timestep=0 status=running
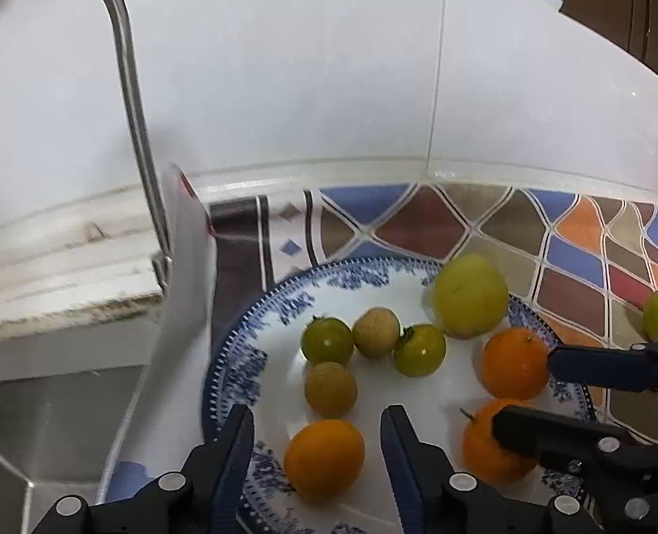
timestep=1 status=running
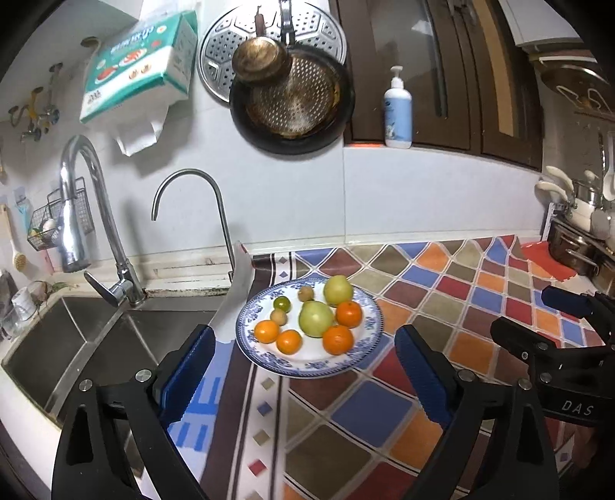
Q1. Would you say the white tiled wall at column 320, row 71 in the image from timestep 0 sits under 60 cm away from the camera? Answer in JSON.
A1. {"result": true}

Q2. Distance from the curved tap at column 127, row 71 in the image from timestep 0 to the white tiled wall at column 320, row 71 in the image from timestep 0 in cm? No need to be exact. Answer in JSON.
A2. {"result_cm": 16}

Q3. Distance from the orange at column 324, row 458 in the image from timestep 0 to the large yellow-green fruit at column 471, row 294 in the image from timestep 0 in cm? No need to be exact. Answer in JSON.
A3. {"result_cm": 12}

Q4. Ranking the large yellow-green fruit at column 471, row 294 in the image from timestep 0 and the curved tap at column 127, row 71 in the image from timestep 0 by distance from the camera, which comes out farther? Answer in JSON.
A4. {"result": "large yellow-green fruit"}

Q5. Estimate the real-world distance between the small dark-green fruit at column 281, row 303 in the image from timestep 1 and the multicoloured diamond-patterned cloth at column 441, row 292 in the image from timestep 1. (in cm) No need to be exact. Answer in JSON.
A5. {"result_cm": 29}

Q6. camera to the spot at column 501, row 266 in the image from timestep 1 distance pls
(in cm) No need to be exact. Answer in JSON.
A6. {"result_cm": 44}

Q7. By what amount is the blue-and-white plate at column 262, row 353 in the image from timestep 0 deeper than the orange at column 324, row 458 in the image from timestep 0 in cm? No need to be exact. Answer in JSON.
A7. {"result_cm": 7}

